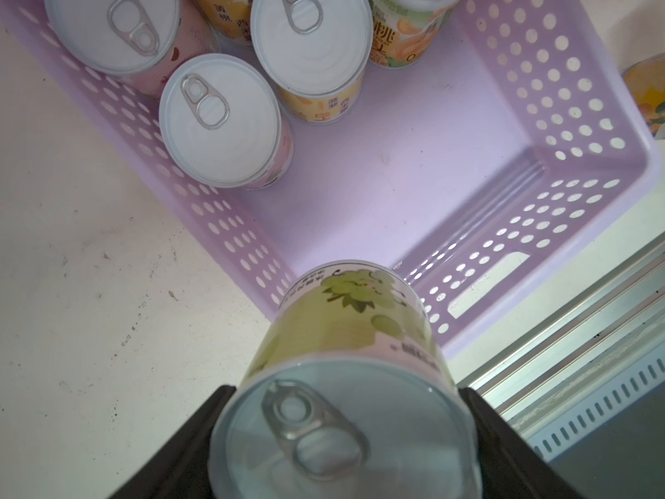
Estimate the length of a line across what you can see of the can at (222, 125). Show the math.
Actual size ≈ 7.6 cm
Edge pixels: (169, 153), (276, 99)
Size in the image = √((276 - 169)² + (153 - 99)²) = 120 px
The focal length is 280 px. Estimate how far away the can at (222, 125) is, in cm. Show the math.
Distance from the camera = focal length · actual size / size in the image = 280 · 7.6 / 120 = 17.7 cm
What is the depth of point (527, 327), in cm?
27.8
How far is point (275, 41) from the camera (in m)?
0.171
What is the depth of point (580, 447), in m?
0.298
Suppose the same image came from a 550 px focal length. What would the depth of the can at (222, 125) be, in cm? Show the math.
Distance from the camera = focal length · actual size / size in the image = 550 · 7.6 / 120 = 34.8 cm
